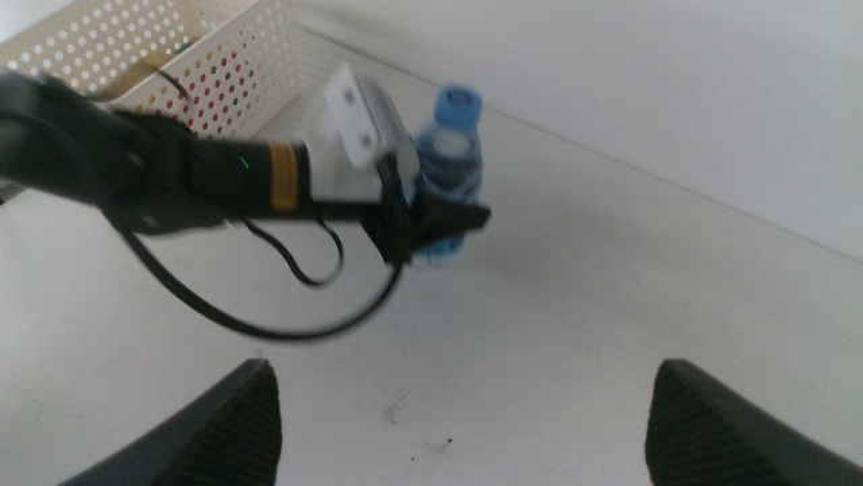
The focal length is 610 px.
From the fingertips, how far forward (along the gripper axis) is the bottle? 13.2 in.
